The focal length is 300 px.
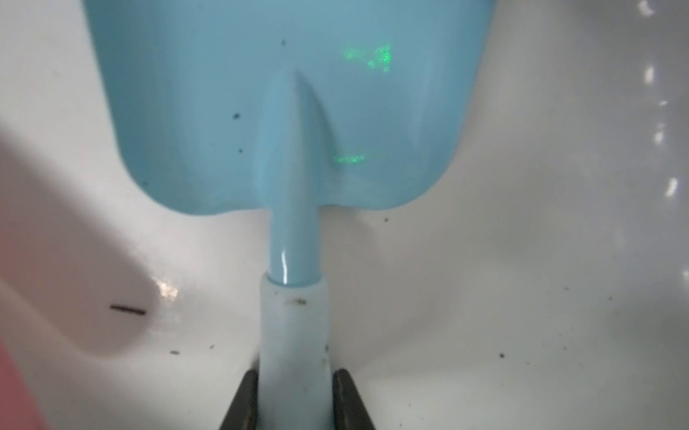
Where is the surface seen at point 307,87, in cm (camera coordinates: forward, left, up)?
(6.5, 0.9, 2.6)

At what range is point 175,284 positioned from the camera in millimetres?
77

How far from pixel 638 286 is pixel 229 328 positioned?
0.129m

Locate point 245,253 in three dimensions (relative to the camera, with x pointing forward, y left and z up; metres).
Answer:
(0.079, 0.028, -0.010)

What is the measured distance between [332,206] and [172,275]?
4.7 cm

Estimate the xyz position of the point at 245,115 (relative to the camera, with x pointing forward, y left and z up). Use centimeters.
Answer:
(6.5, 2.3, 2.1)

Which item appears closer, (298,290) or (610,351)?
(298,290)

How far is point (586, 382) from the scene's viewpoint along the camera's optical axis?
11.8cm

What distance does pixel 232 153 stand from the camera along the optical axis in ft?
0.221

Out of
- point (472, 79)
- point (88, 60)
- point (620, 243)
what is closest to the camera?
point (88, 60)

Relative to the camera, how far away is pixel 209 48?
2.30 inches

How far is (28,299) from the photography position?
0.066 m

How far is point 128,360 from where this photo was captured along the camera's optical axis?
8.1 cm

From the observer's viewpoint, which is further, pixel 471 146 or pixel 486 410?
pixel 486 410

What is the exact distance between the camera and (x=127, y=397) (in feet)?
0.277

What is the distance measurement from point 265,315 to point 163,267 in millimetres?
31

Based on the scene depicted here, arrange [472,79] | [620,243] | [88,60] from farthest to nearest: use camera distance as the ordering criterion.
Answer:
[620,243]
[472,79]
[88,60]

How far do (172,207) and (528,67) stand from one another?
0.305 feet

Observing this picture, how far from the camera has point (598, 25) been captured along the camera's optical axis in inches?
3.20

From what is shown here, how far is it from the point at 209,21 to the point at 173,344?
0.081 meters

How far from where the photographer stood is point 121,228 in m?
0.067

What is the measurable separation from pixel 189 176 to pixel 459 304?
0.087m

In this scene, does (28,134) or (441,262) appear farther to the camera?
(441,262)
